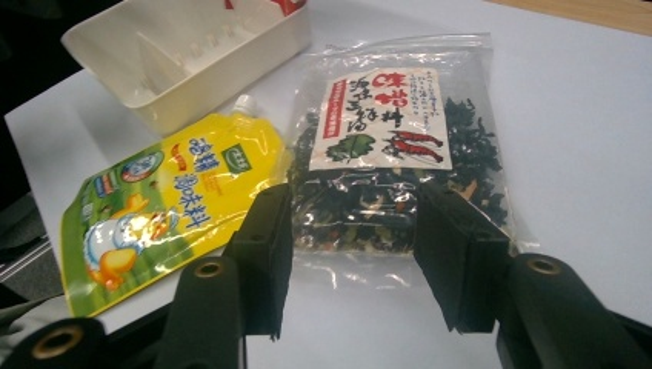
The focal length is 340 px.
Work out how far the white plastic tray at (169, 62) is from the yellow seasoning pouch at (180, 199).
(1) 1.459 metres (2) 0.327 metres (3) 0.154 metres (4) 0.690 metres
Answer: (3)
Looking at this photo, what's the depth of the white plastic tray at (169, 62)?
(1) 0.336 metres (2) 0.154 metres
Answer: (1)
